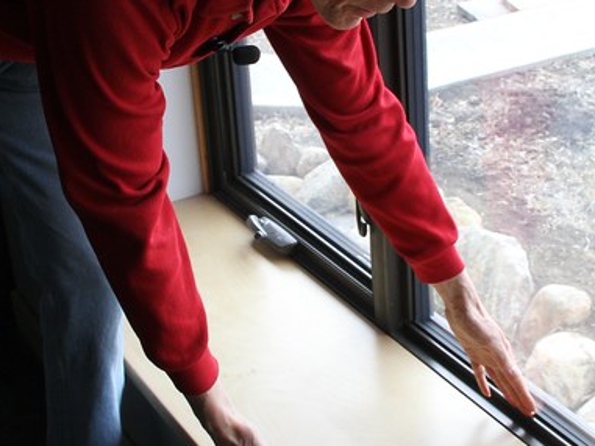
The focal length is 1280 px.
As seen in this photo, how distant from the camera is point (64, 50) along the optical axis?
1.18 meters

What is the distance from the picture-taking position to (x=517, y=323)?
183 centimetres

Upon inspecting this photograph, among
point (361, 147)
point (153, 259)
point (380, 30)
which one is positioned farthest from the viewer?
point (380, 30)

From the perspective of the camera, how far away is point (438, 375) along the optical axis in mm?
1880

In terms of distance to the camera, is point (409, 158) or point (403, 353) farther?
point (403, 353)

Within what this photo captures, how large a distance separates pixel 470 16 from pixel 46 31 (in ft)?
2.38

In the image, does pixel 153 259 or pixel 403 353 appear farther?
pixel 403 353

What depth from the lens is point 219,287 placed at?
217 cm

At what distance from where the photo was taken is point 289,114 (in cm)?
233

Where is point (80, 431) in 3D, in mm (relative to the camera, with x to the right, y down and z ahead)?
(-319, 307, 1894)

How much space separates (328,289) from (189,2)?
38.9 inches

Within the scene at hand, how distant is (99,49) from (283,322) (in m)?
0.96

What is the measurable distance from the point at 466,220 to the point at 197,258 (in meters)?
0.58

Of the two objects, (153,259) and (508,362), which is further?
(508,362)

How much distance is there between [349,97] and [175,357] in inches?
14.8

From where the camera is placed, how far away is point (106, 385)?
1.87 metres

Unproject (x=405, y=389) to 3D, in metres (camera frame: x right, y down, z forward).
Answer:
(0.16, 0.24, 1.85)

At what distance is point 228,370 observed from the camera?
1944 mm

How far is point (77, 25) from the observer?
1.16m

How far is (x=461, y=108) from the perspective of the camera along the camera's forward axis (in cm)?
181

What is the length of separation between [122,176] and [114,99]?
84 millimetres

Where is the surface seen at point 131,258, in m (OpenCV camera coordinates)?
(-0.16, 0.03, 1.27)

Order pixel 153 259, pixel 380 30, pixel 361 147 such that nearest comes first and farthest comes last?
pixel 153 259 → pixel 361 147 → pixel 380 30
